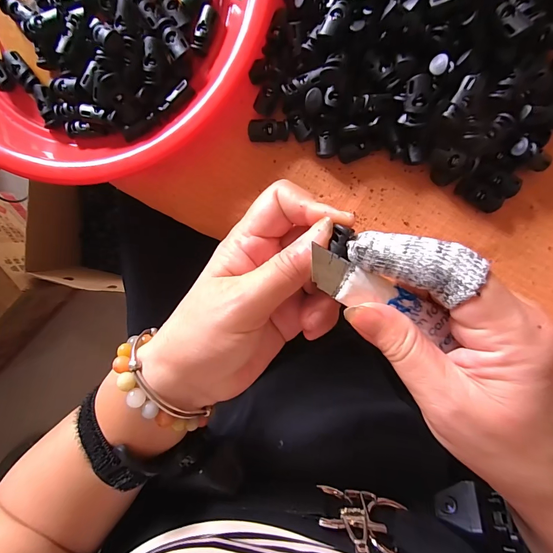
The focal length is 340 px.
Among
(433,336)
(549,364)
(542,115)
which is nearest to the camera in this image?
(549,364)

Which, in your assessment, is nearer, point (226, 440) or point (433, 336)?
point (433, 336)

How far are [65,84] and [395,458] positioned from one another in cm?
35.5

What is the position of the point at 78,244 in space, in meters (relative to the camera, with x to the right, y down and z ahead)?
(-0.449, -0.073, 0.714)

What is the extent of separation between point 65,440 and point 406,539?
0.216 meters

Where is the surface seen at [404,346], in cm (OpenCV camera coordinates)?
(5.5, 3.1, 15.5)

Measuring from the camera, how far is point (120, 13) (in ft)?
0.673

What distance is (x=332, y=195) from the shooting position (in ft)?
0.780

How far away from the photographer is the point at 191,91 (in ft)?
0.732

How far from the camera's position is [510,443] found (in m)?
0.141

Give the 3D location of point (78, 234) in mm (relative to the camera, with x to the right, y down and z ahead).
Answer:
(-445, -93, 710)

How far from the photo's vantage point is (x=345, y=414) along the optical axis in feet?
0.916

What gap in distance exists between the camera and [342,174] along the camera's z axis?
0.778 ft

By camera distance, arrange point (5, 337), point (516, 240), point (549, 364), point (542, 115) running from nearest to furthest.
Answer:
point (549, 364) → point (542, 115) → point (516, 240) → point (5, 337)

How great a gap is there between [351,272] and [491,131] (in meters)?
0.136

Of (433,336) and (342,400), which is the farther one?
(342,400)

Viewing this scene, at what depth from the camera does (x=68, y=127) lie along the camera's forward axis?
0.222 metres

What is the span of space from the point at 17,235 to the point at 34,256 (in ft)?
0.350

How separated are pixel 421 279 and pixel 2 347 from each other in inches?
33.00

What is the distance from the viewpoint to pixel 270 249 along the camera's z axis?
178 millimetres

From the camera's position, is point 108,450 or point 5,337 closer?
point 108,450

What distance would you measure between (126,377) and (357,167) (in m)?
0.197

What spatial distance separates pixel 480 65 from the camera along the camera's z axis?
205mm
